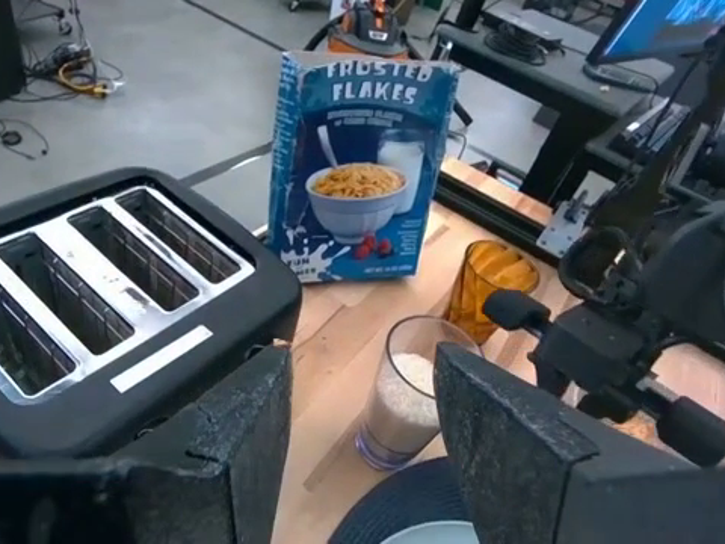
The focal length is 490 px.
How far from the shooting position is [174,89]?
273.0 centimetres

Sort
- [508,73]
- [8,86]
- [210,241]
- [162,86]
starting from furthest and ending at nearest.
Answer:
[162,86]
[8,86]
[508,73]
[210,241]

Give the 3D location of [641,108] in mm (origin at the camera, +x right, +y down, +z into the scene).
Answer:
(622, -368, 1151)

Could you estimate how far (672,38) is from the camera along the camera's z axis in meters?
1.04

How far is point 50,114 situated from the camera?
2.25m

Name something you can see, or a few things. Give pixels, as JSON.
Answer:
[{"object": "amber glass", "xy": [494, 284]}]

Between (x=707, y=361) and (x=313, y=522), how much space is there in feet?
2.06

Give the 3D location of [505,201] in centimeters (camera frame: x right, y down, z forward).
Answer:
(25.9, -12.9, 92.4)

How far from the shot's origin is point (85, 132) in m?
2.21

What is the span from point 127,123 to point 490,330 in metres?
2.35

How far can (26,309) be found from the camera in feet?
1.02

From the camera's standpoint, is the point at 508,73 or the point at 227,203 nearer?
the point at 508,73

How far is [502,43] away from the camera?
1.20 meters

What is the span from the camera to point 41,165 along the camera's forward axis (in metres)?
1.96

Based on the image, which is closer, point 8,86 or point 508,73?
point 508,73

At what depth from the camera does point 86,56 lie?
2669 millimetres

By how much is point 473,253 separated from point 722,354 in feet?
1.45

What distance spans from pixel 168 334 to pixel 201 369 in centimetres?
3.5
